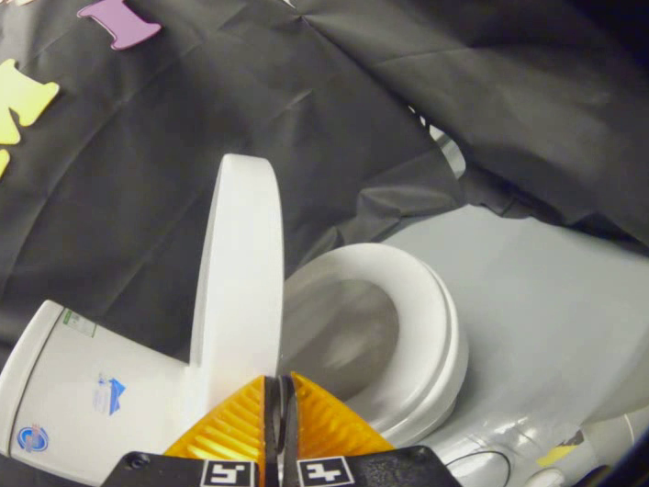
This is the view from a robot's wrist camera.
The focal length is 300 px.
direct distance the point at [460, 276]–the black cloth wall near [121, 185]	102 centimetres
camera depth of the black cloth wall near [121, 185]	69 centimetres
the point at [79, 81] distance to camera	48 centimetres
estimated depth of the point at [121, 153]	65 centimetres
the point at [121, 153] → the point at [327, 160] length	63 centimetres
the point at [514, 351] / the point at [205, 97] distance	109 centimetres
